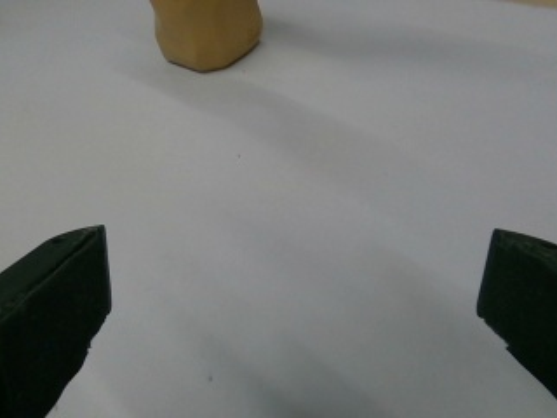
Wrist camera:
**Question:** Report the depth value at pixel (220, 370). Answer in meters. No need to be exact. Answer in JSON.
**Answer:** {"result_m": 0.14}

**Question:** Report the depth value at pixel (328, 194). Answer in meters. No need to be exact. Answer in JSON.
**Answer:** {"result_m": 0.20}

**Question:** Report the depth value at pixel (70, 96). Answer in meters. No need to be exact. Answer in JSON.
**Answer:** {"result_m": 0.28}

**Question:** Report the depth value at pixel (397, 87). Answer in meters. No need to be exact. Answer in JSON.
**Answer:** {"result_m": 0.26}

**Question:** Report the depth value at pixel (413, 258). Answer in meters. No need to be exact. Answer in JSON.
**Answer:** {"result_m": 0.17}

**Question:** Report the depth value at pixel (472, 302). Answer in meters. No need to be exact. Answer in JSON.
**Answer:** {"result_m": 0.15}

**Question:** How far does the camera sit from pixel (307, 148) in meters? No need to be exact. Answer in JSON.
**Answer:** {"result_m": 0.22}

